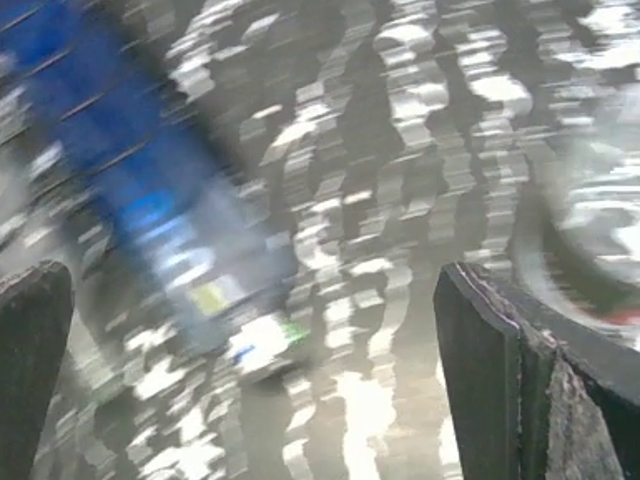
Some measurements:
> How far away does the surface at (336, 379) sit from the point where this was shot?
~43.8 centimetres
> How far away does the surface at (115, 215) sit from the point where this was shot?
~45.2 centimetres
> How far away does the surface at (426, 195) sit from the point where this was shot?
~46.9 centimetres
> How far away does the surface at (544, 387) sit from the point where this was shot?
~9.7 centimetres
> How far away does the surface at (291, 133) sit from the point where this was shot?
~49.3 centimetres
